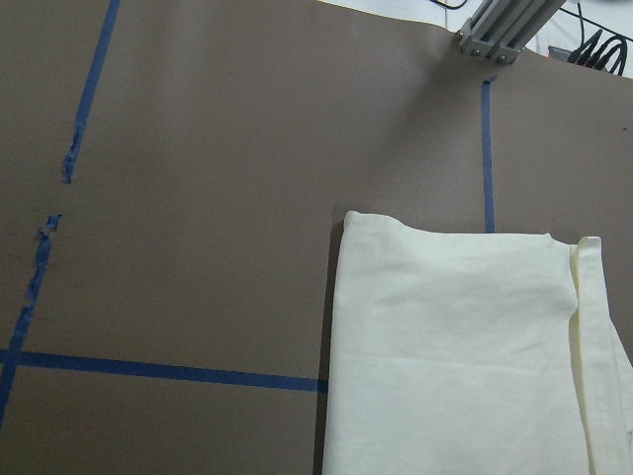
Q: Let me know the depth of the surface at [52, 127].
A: 39.7cm
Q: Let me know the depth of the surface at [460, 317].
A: 42.7cm
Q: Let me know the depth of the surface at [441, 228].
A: 45.2cm
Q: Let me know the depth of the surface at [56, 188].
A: 38.2cm
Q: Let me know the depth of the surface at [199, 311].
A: 37.8cm
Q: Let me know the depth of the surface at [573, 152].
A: 51.8cm
